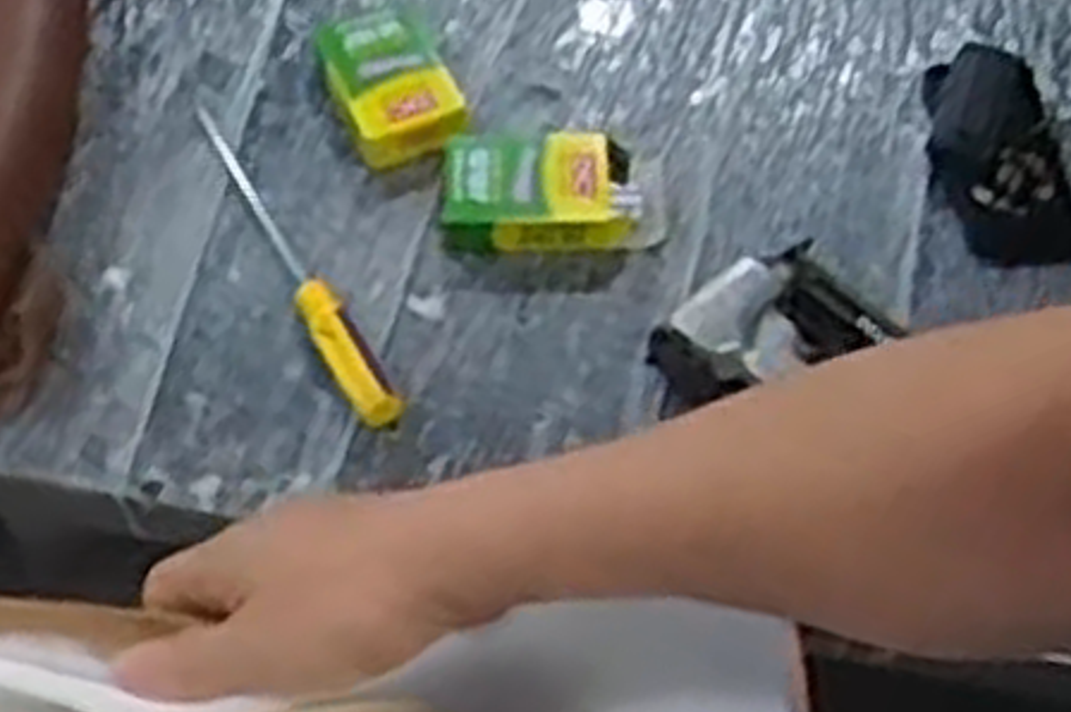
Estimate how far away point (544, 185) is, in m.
1.190
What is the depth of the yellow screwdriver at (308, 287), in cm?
117.7
